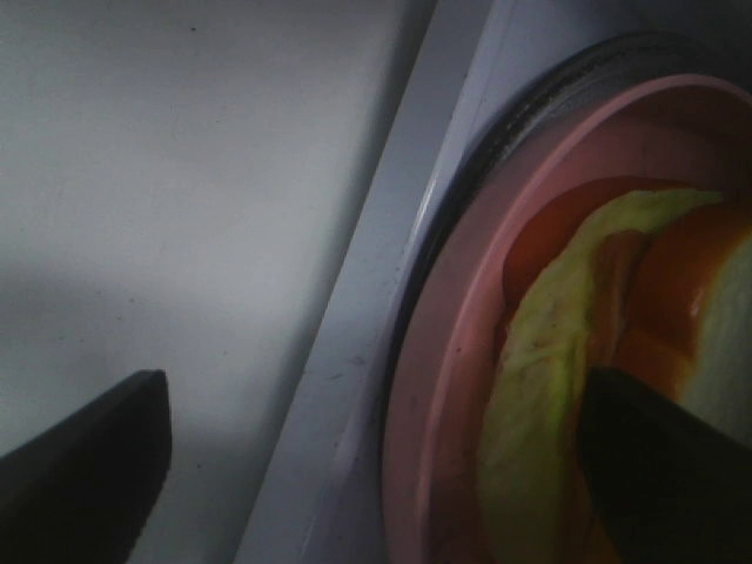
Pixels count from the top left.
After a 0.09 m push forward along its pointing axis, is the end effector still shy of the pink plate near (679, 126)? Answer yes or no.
Yes
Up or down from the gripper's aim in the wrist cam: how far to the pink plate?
In the tool frame, the up-or-down offset from the tool line to the pink plate is 0.040 m up.
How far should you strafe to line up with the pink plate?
I need to move sideways to line up with the pink plate, and the move is 0.116 m to the right.
